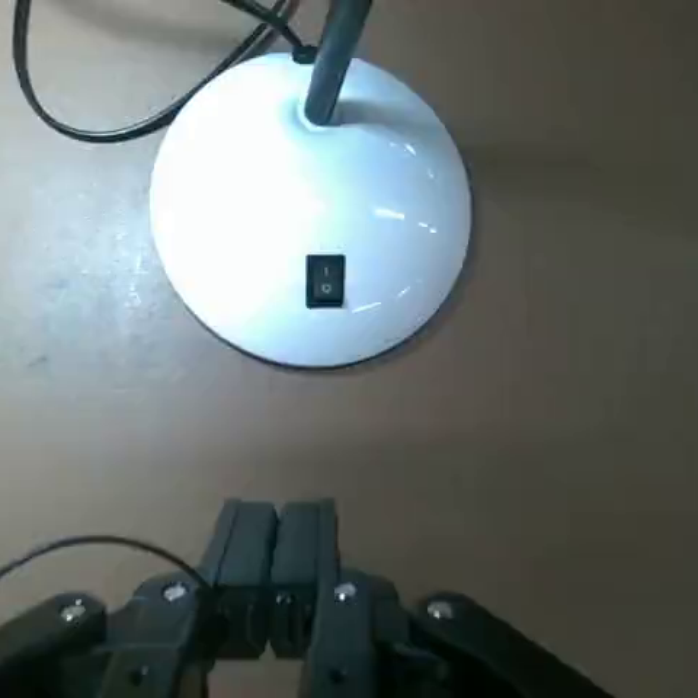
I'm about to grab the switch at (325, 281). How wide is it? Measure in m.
0.015
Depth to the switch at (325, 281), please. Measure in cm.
22.0
